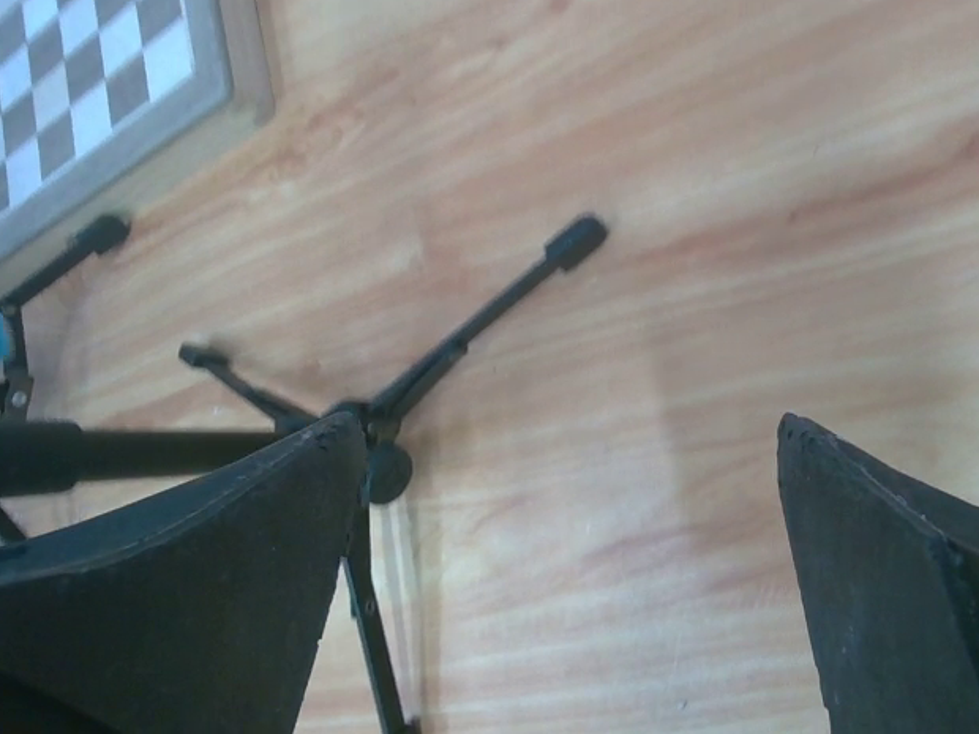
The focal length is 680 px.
[request] What distance is the tripod stand at 8,456 from the robot's fingertips?
[reply] Around 12.4 cm, I'd say.
